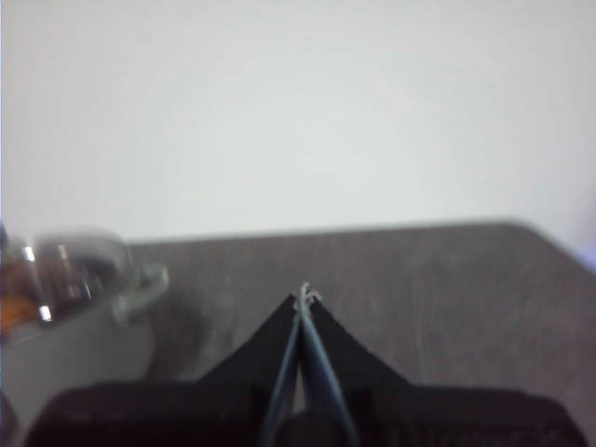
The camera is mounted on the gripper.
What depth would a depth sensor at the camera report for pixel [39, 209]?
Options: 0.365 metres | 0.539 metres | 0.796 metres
0.796 metres

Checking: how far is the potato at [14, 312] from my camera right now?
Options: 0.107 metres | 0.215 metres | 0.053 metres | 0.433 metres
0.433 metres

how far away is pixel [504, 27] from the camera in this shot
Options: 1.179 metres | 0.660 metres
0.660 metres

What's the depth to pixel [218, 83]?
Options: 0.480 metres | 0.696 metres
0.696 metres

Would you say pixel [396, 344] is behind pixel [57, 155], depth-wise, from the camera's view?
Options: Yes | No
No

